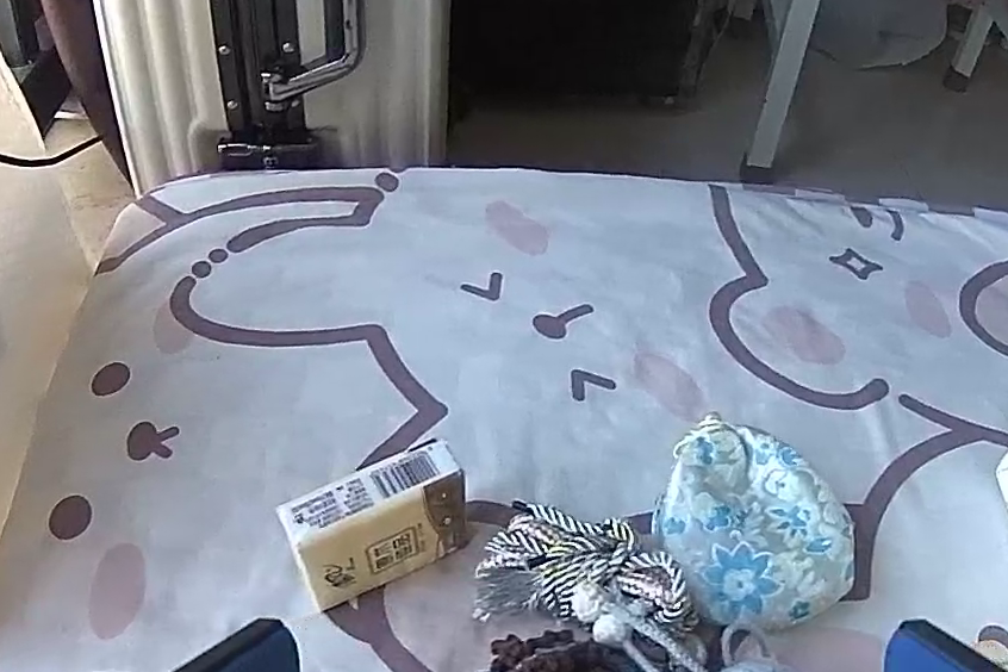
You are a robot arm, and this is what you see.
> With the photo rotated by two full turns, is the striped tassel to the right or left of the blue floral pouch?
left
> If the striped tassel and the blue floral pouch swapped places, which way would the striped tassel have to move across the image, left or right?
right
